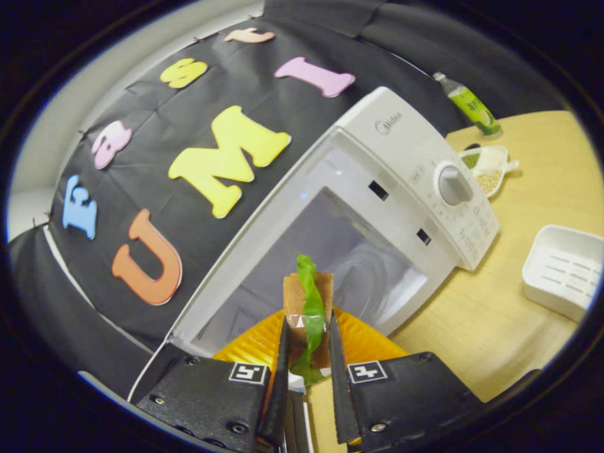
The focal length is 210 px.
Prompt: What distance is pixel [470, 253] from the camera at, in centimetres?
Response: Somewhere near 17.2 cm.

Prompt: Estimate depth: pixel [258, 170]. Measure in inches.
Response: The camera is 23.2 in from pixel [258, 170].

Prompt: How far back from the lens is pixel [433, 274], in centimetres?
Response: Estimated at 20.8 cm.

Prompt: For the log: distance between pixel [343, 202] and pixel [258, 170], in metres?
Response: 0.466 m or so.

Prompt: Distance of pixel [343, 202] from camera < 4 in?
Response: No.

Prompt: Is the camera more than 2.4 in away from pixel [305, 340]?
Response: Yes.

